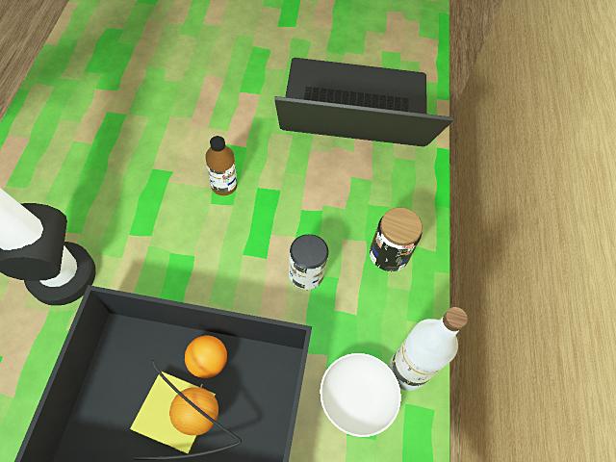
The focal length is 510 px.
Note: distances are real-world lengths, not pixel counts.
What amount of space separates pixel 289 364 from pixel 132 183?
53.8cm

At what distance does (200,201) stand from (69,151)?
33.6 centimetres

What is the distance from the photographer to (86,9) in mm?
1413

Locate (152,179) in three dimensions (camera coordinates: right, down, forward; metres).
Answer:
(-0.351, -0.116, 1.154)

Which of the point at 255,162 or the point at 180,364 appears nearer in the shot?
the point at 180,364

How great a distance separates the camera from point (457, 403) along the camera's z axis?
1.560 meters

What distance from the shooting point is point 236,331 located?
0.957 metres

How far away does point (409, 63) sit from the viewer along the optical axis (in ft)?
4.531

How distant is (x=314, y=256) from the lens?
0.960m

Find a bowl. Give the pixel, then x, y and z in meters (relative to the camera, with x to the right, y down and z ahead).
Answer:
(360, 395), at (0.097, 0.303, 0.945)

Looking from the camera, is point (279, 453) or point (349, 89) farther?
point (349, 89)

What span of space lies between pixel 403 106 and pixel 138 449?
0.962m

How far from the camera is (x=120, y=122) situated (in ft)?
4.026

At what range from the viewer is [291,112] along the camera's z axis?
3.564ft

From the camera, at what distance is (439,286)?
3.495ft

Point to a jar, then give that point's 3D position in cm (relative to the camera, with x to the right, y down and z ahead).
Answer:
[396,239], at (16.6, 1.5, 96.5)

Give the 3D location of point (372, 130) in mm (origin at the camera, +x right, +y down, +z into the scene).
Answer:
(147, -227, 1154)

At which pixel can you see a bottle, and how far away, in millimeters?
(427, 349), 783 millimeters

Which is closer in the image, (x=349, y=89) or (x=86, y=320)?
(x=86, y=320)

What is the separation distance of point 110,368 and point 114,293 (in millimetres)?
156
